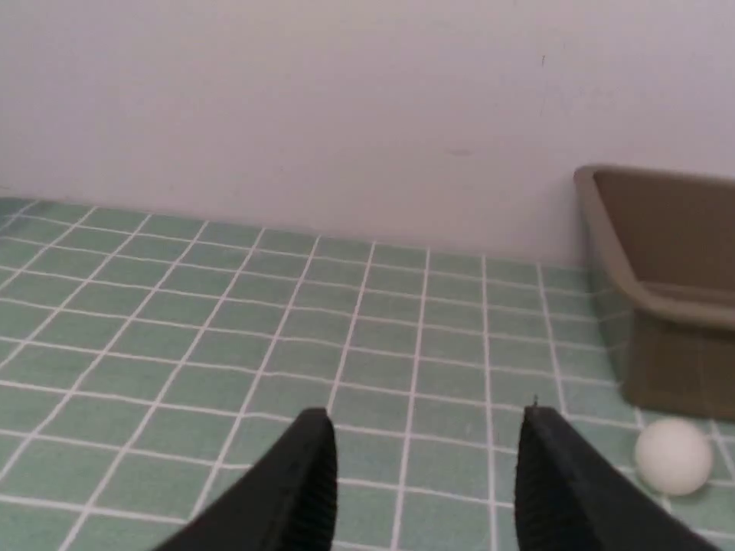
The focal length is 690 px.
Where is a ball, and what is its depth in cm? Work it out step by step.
Location: (674, 450)
Edges: (647, 484), (700, 431)
Span in pixels = sqrt((700 - 647)^2 + (484 - 431)^2) = 75 px
Actual span ≈ 4.0 cm
Depth = focal length * actual span / span in pixels = 690 * 4.0 / 75 = 36.8 cm
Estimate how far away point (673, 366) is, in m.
0.412
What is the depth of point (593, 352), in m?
0.491
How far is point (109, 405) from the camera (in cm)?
37.7
